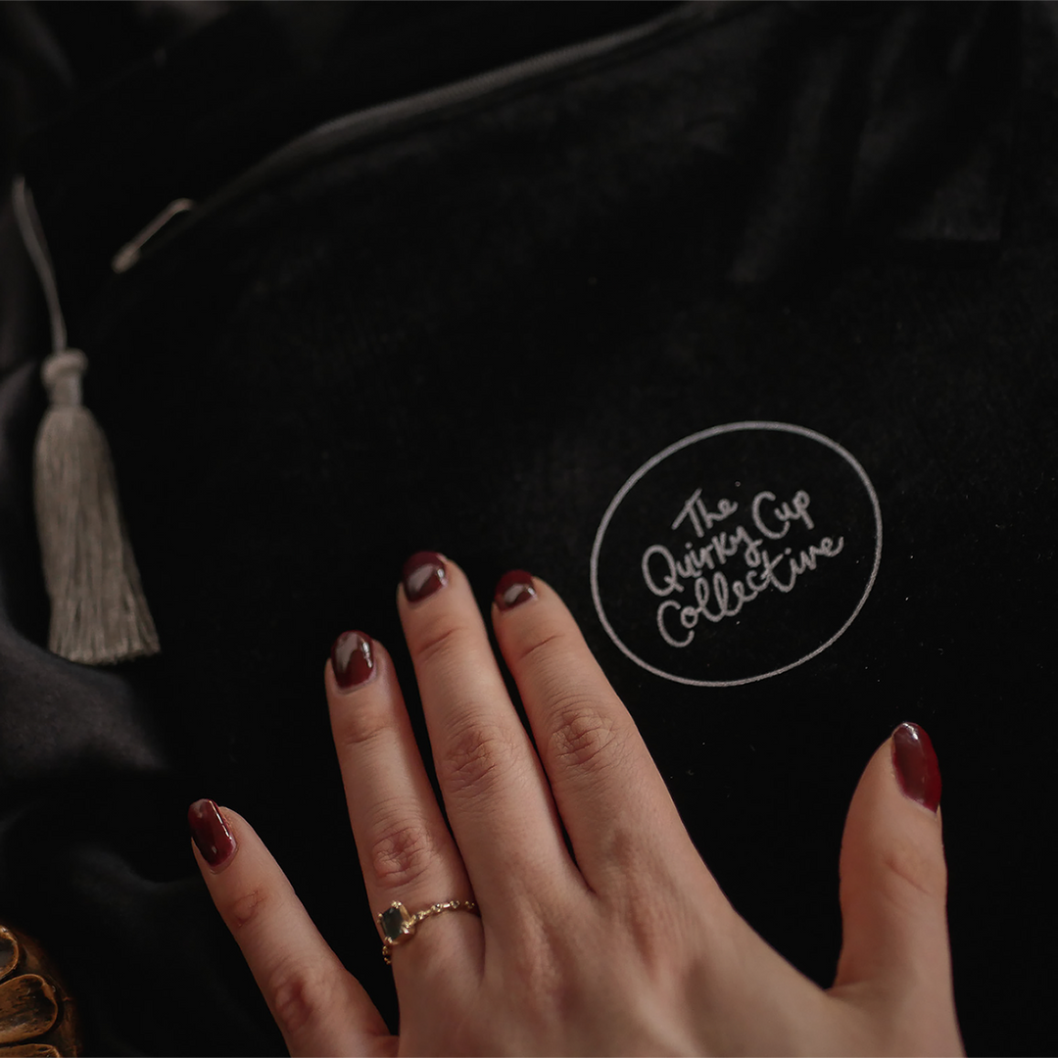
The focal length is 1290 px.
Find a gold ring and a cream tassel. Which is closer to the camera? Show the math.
Gold ring: at (408, 922), depth ≈ 25.1 cm
Cream tassel: at (81, 504), depth ≈ 30.1 cm
Comparison: 25.1 < 30.1
Closer to the camera: gold ring
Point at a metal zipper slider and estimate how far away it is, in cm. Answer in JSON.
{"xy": [147, 235], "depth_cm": 30.4}
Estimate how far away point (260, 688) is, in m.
0.280
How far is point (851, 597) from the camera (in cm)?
26.6
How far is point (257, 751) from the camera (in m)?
0.279
